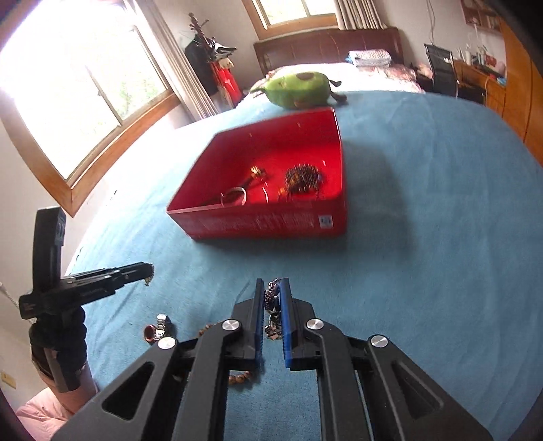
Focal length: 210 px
Distance, pixel (x=357, y=86) to pixel (x=303, y=384) (cm)? A rough figure will do. 183 centimeters
Say which is more distant from the camera: pixel (x=447, y=221) or pixel (x=303, y=384). Pixel (x=447, y=221)
Pixel (x=447, y=221) and pixel (x=178, y=272): distance (cm)? A rough figure will do. 38 centimeters
What's the camera's distance to pixel (x=296, y=286) (cm)? A rough figure will do. 22 centimeters
